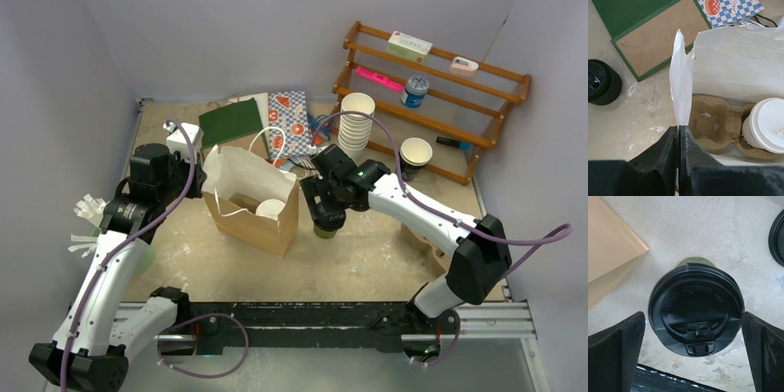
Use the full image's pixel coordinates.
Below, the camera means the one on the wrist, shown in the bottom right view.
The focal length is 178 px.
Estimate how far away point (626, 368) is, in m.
0.108
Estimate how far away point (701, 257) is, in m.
0.252
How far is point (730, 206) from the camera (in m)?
0.224
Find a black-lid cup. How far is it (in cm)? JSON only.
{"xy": [696, 303], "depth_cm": 13.9}
